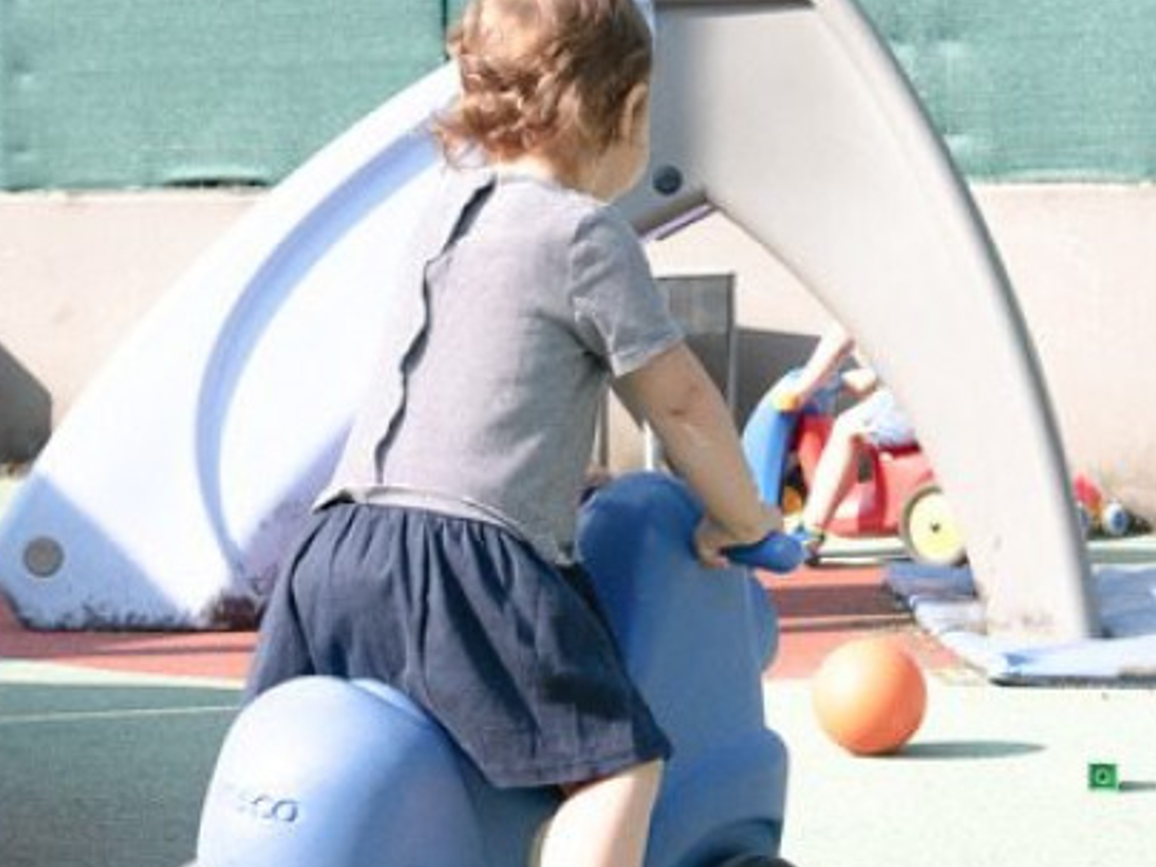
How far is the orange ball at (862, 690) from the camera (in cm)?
614.5
